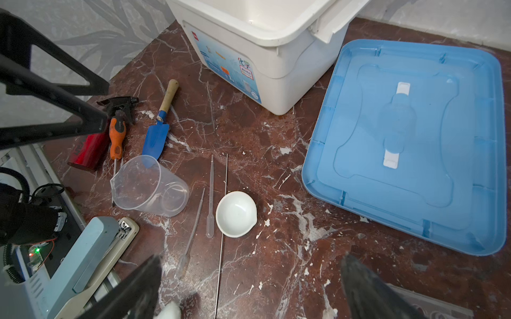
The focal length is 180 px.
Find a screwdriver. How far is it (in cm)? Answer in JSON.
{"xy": [118, 123], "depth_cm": 41.2}
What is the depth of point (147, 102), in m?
0.458
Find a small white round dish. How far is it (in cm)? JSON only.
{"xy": [237, 210], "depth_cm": 29.4}
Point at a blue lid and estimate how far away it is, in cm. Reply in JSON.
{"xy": [405, 160], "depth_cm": 28.0}
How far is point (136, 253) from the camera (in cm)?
31.3
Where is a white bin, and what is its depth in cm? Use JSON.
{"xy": [270, 44], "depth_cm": 19.8}
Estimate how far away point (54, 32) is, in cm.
45.1
